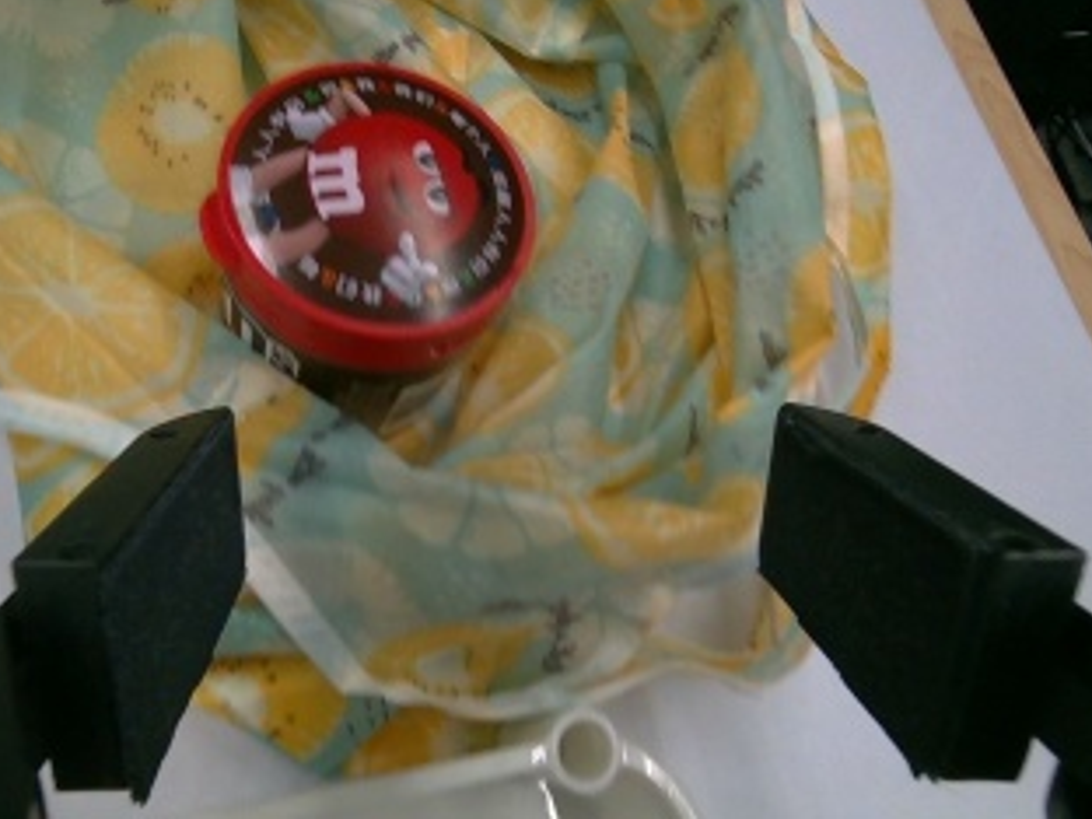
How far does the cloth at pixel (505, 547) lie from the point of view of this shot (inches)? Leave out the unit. 5.7
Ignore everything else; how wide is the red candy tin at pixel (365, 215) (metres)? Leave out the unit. 0.063
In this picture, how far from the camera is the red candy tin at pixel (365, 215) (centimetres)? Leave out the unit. 14.5
